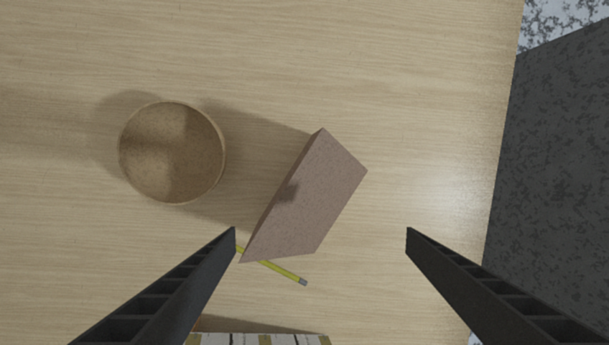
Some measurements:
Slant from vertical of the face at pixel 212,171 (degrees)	40 deg
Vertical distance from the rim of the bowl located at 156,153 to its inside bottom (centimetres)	5.0 cm
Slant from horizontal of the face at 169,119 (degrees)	58 deg
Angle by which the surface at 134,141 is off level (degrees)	74 deg
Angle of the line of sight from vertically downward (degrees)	7 deg
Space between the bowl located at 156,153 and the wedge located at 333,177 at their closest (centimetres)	5.6 cm
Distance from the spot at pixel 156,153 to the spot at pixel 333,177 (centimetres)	19.9 cm
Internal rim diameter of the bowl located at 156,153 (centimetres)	9.8 cm
